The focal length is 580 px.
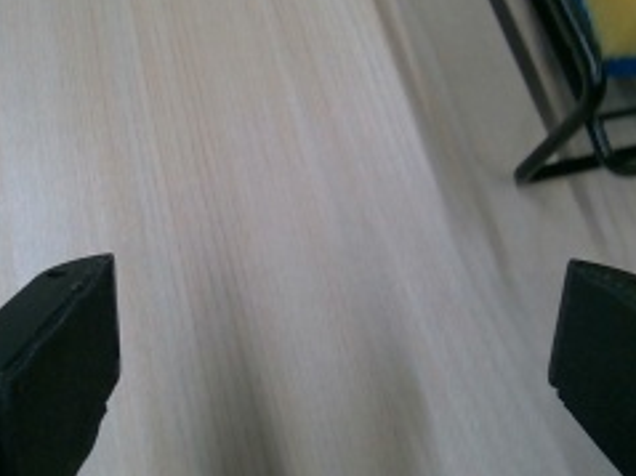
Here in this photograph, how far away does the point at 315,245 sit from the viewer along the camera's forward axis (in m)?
0.149

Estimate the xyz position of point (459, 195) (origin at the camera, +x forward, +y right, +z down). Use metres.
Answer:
(0.157, 0.037, -0.011)

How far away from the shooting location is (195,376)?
0.135 m

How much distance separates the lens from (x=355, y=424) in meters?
0.135

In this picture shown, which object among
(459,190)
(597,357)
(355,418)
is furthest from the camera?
(459,190)

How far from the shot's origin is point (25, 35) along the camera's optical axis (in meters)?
0.160

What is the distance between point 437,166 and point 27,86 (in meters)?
0.115

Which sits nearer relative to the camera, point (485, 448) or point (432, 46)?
point (485, 448)

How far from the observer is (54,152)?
14.9 centimetres

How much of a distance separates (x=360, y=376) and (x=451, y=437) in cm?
2.5

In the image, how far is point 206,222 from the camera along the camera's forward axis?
14.7cm

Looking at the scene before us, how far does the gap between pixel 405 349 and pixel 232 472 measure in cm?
5.0

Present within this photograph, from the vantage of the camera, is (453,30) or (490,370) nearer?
(490,370)

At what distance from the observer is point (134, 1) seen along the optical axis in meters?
0.168

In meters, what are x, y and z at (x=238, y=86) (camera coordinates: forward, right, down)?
(0.162, -0.023, -0.043)

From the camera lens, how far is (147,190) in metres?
0.149

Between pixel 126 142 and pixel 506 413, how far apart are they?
0.118 meters

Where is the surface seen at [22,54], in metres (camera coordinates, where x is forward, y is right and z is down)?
(0.158, -0.084, -0.052)

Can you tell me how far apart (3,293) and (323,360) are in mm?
80

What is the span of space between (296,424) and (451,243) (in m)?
0.060

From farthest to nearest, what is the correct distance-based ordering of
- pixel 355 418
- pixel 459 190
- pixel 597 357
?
pixel 459 190 > pixel 355 418 > pixel 597 357

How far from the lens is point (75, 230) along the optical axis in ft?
0.469

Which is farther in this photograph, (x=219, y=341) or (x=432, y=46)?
(x=432, y=46)
